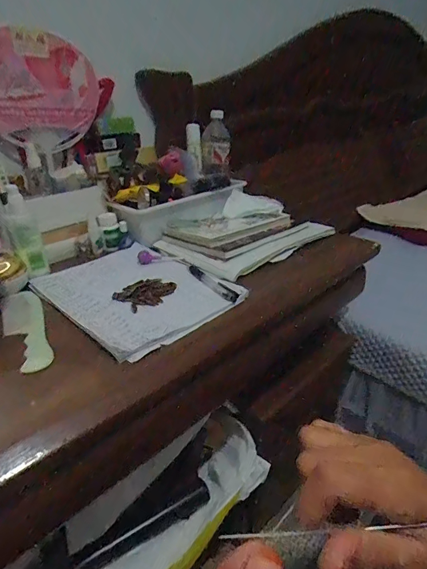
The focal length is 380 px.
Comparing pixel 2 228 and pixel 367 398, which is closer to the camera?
pixel 2 228

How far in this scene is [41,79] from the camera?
69.9 centimetres

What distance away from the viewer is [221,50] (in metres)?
0.761

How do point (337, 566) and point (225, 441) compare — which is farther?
point (225, 441)

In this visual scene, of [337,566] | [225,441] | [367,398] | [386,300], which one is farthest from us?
[367,398]

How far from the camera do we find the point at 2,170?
665 millimetres

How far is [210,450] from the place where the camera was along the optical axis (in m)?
0.638

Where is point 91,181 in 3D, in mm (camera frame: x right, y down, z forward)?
(-241, -204, 743)

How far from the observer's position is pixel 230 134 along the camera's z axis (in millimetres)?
903

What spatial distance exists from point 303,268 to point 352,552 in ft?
1.681

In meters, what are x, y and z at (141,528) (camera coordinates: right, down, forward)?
(-0.105, 0.353, 0.545)

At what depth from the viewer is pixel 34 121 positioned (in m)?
0.715

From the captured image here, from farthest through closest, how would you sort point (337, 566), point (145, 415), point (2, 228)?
point (2, 228) → point (145, 415) → point (337, 566)

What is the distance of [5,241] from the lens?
23.20 inches

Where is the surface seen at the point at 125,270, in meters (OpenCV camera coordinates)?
(-0.148, -0.024, 0.636)

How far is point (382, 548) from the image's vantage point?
0.652 feet

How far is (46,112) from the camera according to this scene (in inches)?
28.34

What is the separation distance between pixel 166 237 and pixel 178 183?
15.1cm

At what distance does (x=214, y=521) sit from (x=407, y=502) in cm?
46.4

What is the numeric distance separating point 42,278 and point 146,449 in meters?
0.335

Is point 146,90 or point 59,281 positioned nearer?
point 59,281

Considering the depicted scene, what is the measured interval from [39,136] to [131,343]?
514mm

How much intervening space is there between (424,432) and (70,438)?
2.316 ft
